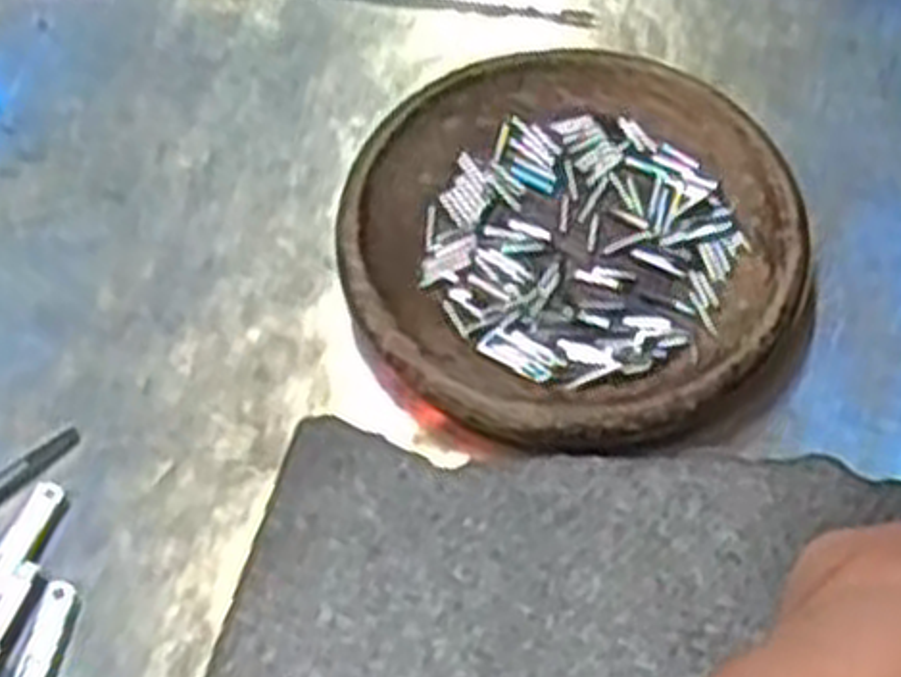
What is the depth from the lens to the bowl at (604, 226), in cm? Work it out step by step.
Edges: (335, 256), (813, 256)
Physical size across the view ≈ 12.1 cm
Size in pixels = 813 - 335 = 478 px
Focal length ≈ 1540 px
Depth = focal length × physical size / size in pixels = 1540 × 12.1 / 478 = 39.0 cm
